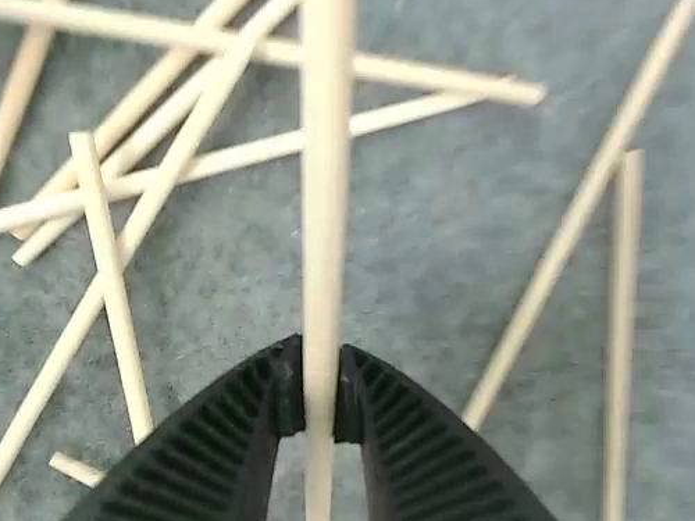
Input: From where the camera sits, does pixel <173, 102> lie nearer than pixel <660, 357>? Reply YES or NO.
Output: YES.
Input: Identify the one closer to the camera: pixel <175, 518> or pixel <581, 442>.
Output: Pixel <175, 518>.
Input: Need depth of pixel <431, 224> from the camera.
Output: 19 cm.
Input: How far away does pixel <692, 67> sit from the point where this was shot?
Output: 19 cm.
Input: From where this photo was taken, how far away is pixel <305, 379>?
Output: 13 cm.
